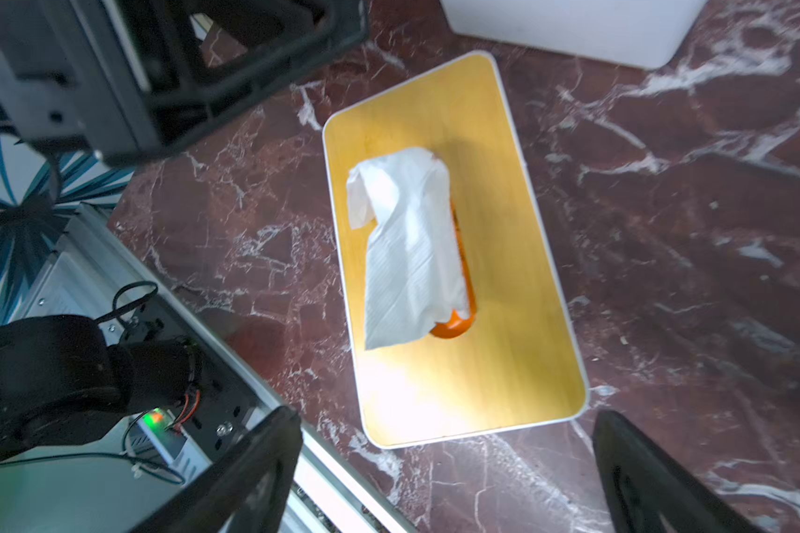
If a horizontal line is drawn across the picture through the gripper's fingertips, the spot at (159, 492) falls below it.
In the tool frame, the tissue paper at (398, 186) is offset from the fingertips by 2 cm to the left, 5 cm up and 8 cm forward.
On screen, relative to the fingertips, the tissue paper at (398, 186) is higher.
